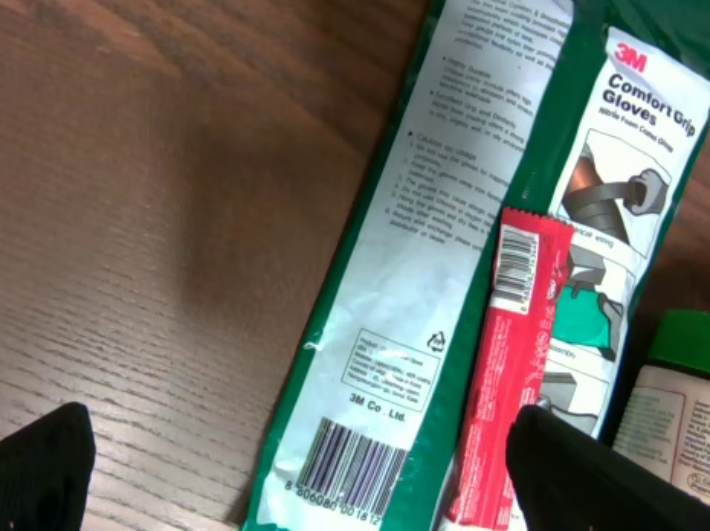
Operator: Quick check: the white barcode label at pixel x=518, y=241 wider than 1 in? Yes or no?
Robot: no
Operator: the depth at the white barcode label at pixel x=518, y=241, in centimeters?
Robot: The white barcode label at pixel x=518, y=241 sits about 19.4 cm away.
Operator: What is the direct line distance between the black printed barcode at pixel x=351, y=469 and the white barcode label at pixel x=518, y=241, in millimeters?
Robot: They're about 110 mm apart.
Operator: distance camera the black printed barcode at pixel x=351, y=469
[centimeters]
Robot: 19.1 cm from the camera.
